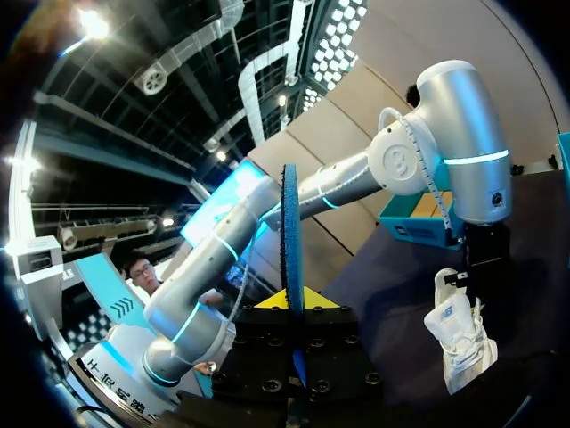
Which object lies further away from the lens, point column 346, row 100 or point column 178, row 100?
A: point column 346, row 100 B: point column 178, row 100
B
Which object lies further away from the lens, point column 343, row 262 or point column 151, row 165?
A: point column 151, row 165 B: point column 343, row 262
A
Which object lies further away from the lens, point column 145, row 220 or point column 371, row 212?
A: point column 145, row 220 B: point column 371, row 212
A
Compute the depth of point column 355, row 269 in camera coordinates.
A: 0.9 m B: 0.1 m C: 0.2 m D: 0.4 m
A
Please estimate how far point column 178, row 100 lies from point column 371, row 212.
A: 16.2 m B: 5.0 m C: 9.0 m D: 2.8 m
B
